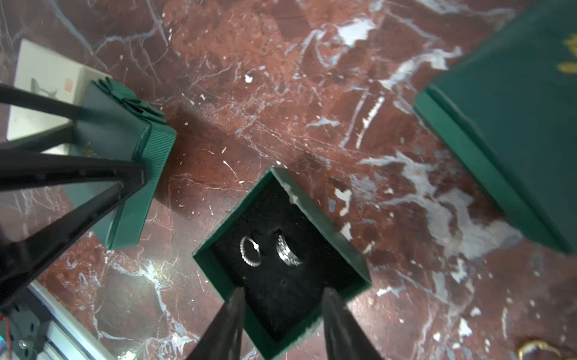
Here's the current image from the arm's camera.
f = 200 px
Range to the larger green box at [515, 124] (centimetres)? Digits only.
8.1
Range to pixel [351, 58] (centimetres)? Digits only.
13.3
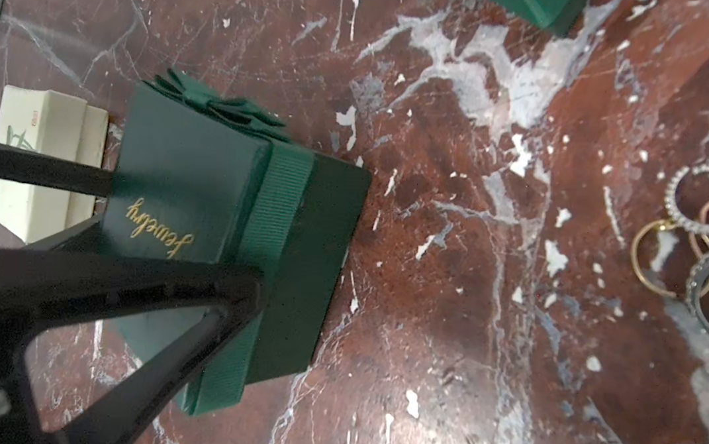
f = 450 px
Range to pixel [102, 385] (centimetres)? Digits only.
30.1
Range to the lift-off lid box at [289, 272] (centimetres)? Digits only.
15.9
